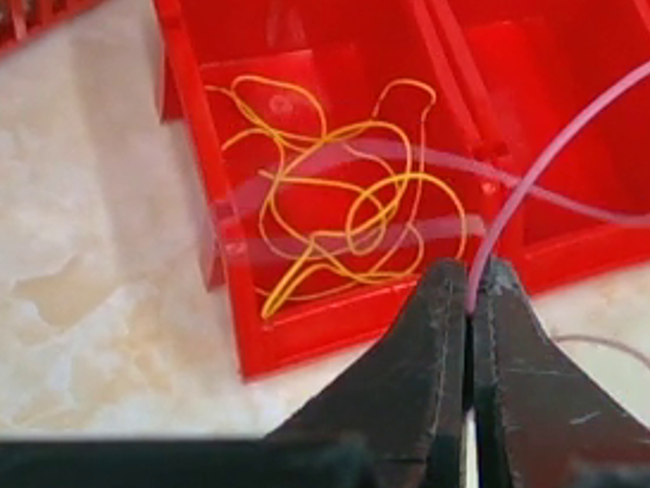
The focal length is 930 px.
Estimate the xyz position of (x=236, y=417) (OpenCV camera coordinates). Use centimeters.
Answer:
(-3.6, 7.4, 41.9)

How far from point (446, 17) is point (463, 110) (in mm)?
50

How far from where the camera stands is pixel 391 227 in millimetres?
444

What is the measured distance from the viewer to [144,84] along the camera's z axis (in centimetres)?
47.6

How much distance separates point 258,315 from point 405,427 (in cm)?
30.3

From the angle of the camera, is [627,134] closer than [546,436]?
No

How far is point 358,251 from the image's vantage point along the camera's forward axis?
1.434 ft

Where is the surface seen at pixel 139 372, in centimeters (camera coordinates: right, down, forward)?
(-7.8, 5.4, 42.0)

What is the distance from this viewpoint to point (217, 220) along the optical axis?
1.212ft

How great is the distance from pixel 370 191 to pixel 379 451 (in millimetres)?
382

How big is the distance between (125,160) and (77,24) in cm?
8.0

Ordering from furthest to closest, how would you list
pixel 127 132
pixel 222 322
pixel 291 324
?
1. pixel 127 132
2. pixel 222 322
3. pixel 291 324

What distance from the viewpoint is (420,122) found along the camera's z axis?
1.407 feet

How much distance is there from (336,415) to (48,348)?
0.353 meters

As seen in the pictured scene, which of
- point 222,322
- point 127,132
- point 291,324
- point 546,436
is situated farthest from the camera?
point 127,132

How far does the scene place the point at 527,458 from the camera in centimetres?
7.3

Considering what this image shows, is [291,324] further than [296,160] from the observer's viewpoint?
No

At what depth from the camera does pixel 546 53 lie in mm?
523

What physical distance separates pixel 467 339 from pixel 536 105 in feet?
1.376

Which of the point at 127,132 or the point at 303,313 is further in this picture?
the point at 127,132

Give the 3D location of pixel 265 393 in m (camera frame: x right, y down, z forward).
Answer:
(-0.025, 0.065, 0.424)

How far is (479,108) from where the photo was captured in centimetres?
40.5

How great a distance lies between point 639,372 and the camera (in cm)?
45.6
